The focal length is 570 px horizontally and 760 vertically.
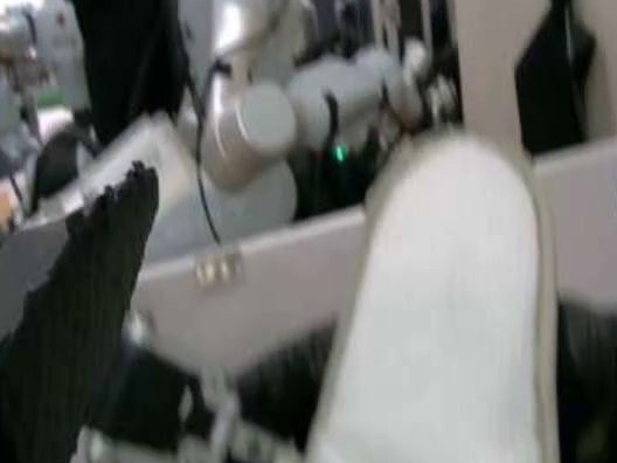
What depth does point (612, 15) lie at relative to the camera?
1.109 metres

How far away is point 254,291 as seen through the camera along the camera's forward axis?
56.8cm

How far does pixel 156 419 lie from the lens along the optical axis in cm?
20.8

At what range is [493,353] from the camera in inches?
8.40

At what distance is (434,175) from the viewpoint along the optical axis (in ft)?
0.818

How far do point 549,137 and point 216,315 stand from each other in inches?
39.69

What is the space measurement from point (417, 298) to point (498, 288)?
32 mm

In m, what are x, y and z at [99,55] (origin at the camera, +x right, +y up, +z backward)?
(-0.643, 0.414, -1.799)

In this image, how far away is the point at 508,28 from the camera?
1.500 meters

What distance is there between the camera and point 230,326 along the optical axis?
0.568m

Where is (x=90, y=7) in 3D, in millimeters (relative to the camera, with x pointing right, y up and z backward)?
(-665, 519, -1773)

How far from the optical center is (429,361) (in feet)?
0.723

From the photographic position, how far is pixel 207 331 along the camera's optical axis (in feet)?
1.851

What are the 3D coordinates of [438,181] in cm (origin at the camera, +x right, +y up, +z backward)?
(5.8, 1.7, -24.7)

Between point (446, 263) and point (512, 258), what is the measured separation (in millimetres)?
26

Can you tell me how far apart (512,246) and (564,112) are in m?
1.138

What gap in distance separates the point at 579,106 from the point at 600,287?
2.160ft
